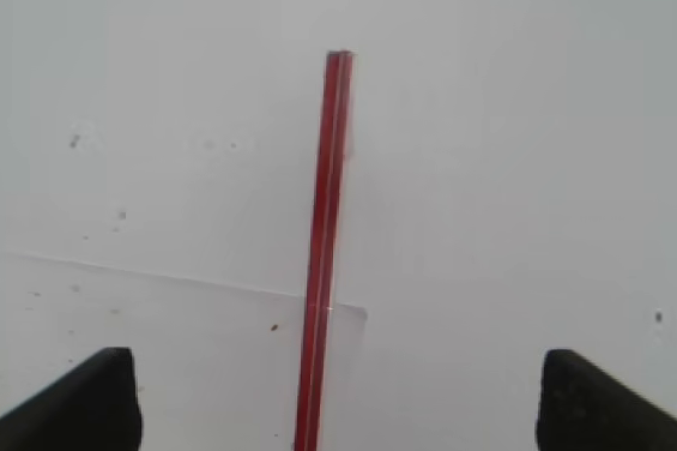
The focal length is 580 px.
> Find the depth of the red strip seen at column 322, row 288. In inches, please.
10.0 inches
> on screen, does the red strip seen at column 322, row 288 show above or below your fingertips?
above
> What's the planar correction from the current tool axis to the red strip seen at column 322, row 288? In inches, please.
left: 0.3 inches, down: 1.7 inches
